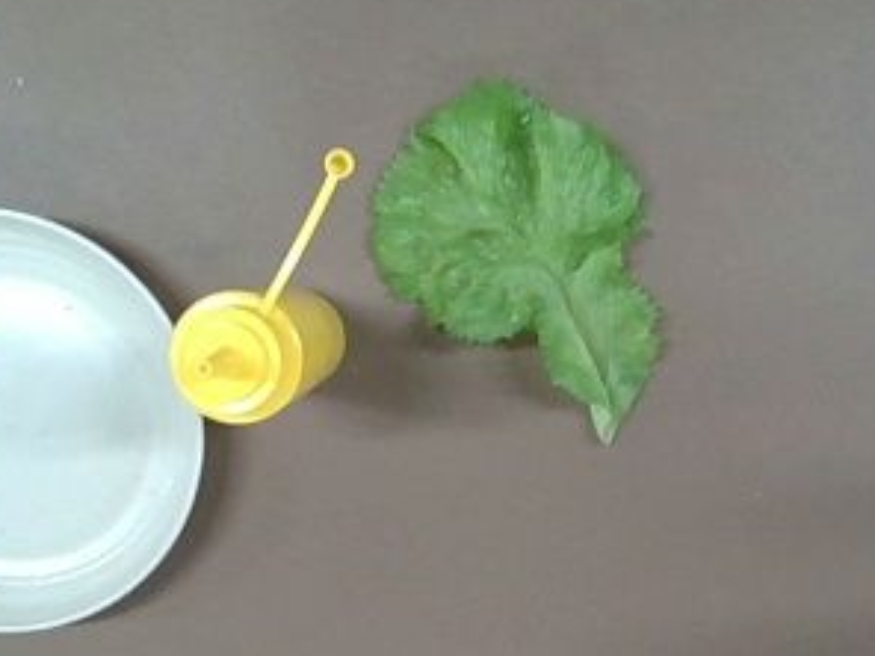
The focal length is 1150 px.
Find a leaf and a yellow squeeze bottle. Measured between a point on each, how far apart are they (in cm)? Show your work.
Leaf: pixel (509, 208), depth ≈ 51.8 cm
Yellow squeeze bottle: pixel (246, 350), depth ≈ 40.1 cm
Gap across the image ≈ 12.2 cm
Depth gap = 51.8 - 40.1 = 11.7 cm
Straight-line distance = √(gap across the image² + depth gap²) = √(12.2² + 11.7²) = 16.9 cm
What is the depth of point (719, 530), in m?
0.561
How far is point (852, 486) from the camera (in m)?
0.557
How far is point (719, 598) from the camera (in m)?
0.567
